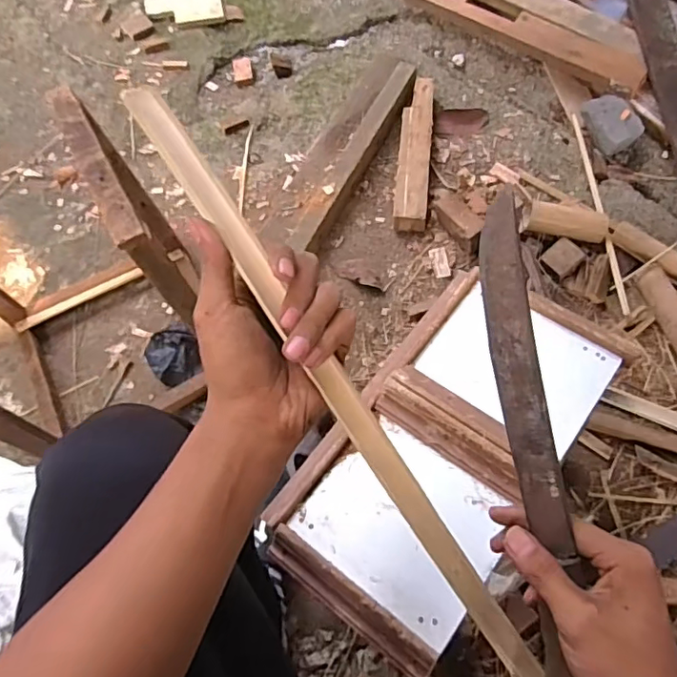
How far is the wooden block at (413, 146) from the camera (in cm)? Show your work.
Edges: (418, 77), (409, 233)
Real size ≈ 30.0 cm
Size in pixels = √((418 - 409)² + (233 - 77)²) = 156 px
Focal length ≈ 560 px
Distance = focal length × real size / size in pixels = 560 × 30.0 / 156 = 107.7 cm
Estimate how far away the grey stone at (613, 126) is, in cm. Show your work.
Edges: (599, 97), (627, 151)
Real size ≈ 11.9 cm
Size in pixels = √((627 - 599)² + (151 - 97)²) = 61 px
Distance = focal length × real size / size in pixels = 560 × 11.9 / 61 = 109.2 cm
